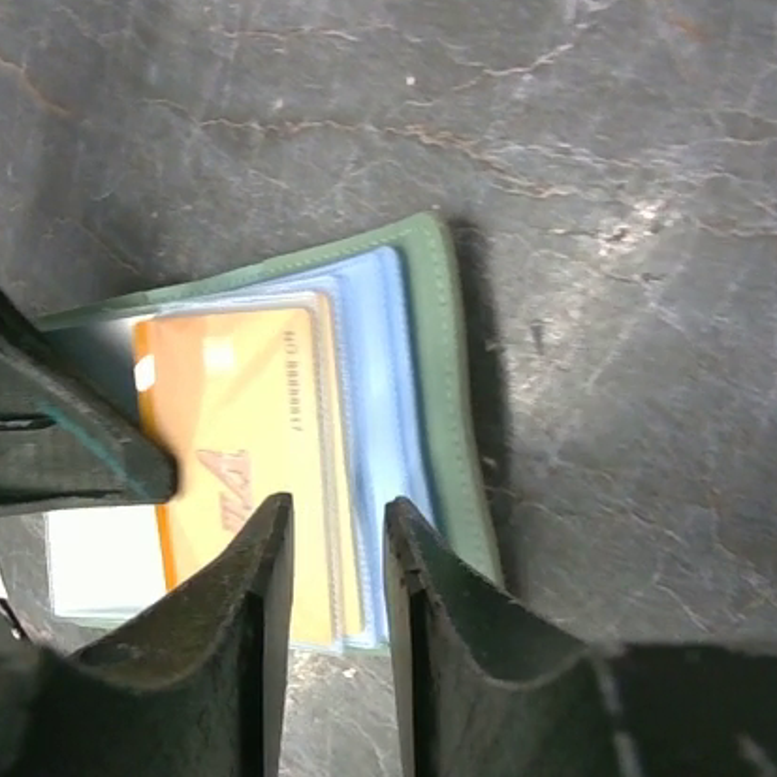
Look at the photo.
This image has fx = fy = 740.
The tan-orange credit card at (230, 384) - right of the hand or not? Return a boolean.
false

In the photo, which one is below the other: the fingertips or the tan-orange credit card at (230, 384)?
the fingertips

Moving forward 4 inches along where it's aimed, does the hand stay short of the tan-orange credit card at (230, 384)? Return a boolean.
false

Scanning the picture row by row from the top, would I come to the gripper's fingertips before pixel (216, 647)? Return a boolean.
true

